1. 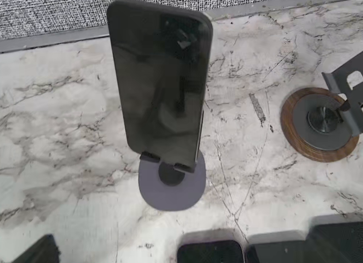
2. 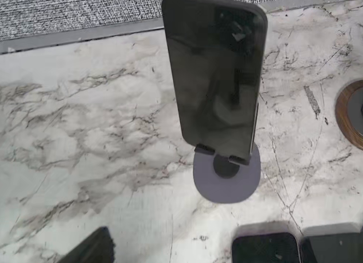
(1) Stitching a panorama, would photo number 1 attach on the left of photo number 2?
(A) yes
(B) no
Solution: (B) no
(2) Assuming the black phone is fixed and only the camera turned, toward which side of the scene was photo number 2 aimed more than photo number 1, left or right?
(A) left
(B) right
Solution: (A) left
